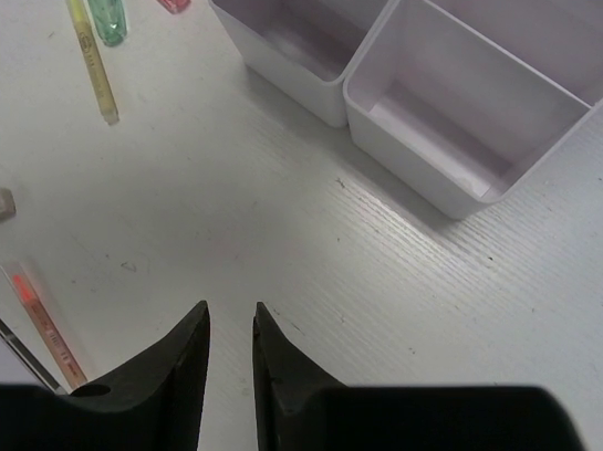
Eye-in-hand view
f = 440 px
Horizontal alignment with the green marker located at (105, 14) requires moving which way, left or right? left
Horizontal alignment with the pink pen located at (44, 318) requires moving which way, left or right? left
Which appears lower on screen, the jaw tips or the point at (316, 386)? the point at (316, 386)
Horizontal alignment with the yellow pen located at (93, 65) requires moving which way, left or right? left
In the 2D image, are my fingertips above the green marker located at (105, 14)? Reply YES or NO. NO
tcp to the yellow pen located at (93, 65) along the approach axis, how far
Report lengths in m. 0.241 metres
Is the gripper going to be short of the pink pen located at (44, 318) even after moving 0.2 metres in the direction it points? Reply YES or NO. NO
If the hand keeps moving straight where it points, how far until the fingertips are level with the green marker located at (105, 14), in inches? 10.6 inches
